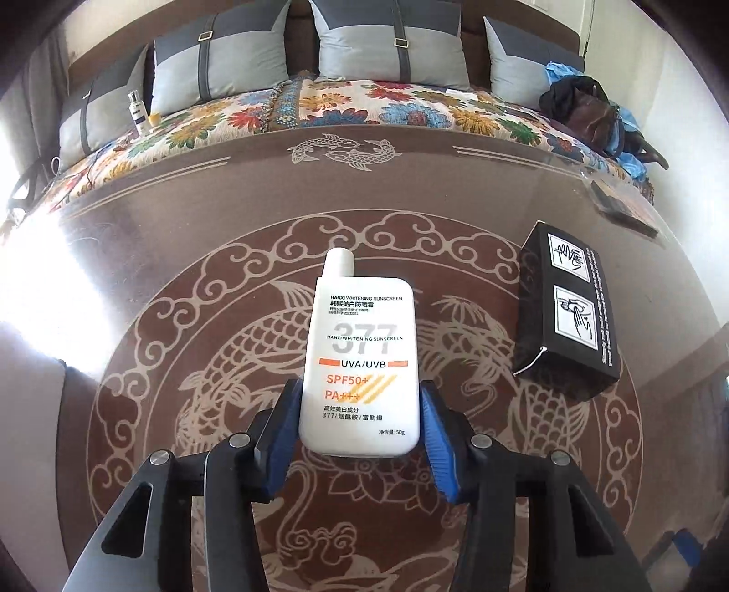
Prompt: For my lab report, what is the width of the white sunscreen bottle @ (360, 403), in centimeters?
Response: Approx. 4.6cm.

Prompt: Need depth of the white sunscreen bottle @ (360, 403) from the camera. [centimeters]
Response: Approx. 10.3cm.

Prompt: Between the white sunscreen bottle @ (360, 403) and the black box @ (565, 348), how far is it, in centimeters?
Response: Approx. 9.8cm.

Prompt: Depth estimate for the black box @ (565, 348), please. [centimeters]
Response: Approx. 10.4cm.

